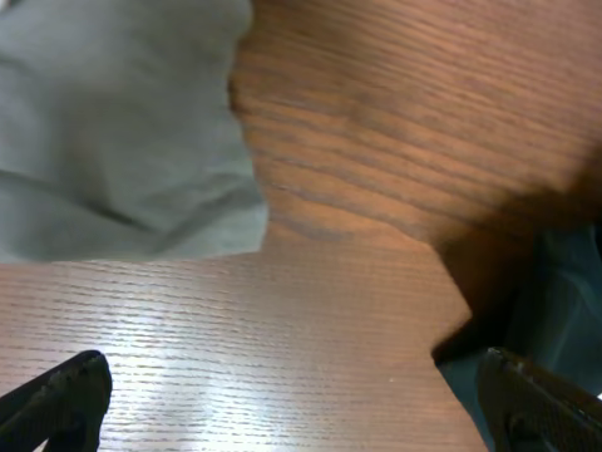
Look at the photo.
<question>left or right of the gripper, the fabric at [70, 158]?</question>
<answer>left</answer>
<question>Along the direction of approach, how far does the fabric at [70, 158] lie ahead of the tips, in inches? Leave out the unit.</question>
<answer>2.1</answer>
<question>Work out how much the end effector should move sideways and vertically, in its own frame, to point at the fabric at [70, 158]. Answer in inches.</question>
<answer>left: 2.7 / up: 1.4</answer>
